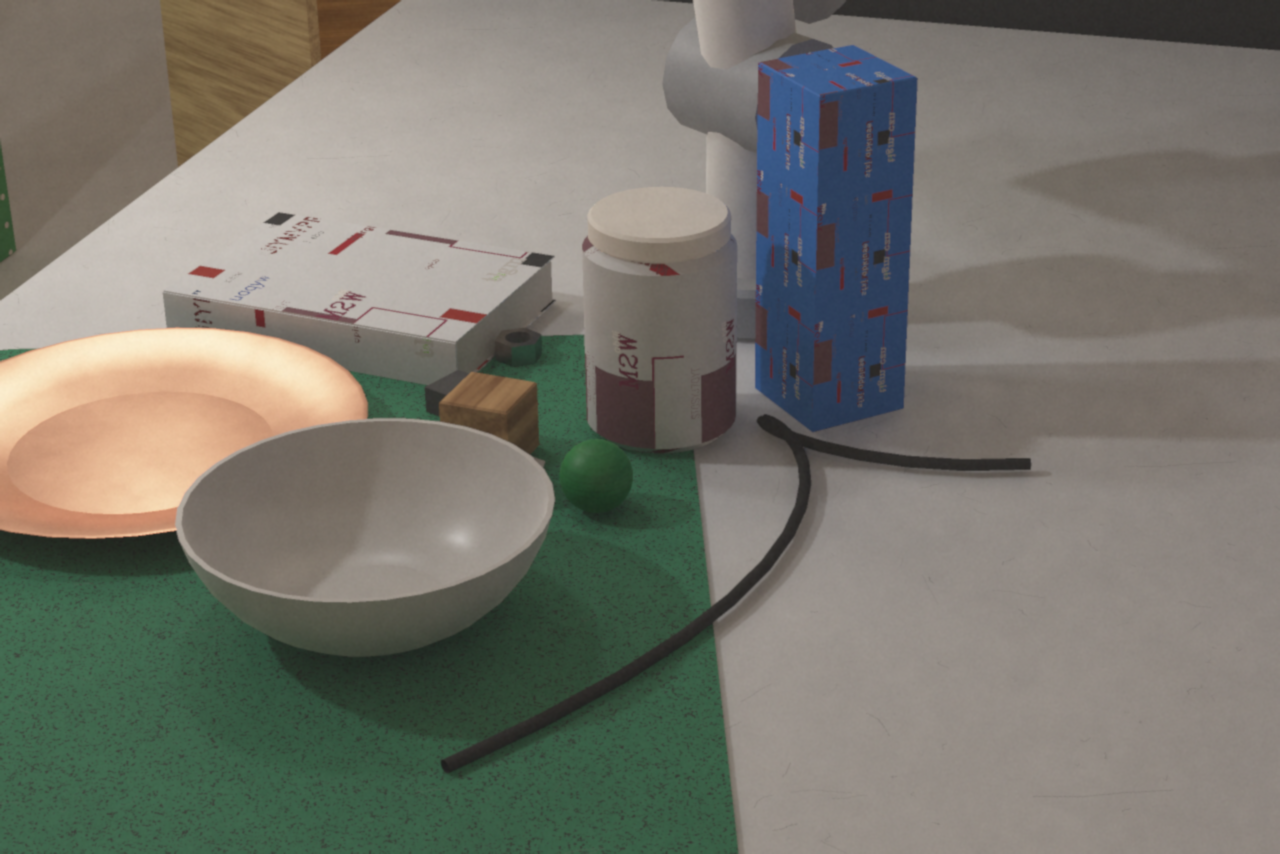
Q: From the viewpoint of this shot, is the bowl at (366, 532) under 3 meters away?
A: Yes
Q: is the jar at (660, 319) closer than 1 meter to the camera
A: No
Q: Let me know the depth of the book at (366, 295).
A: 1.5 meters
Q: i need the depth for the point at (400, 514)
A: 1.2 meters
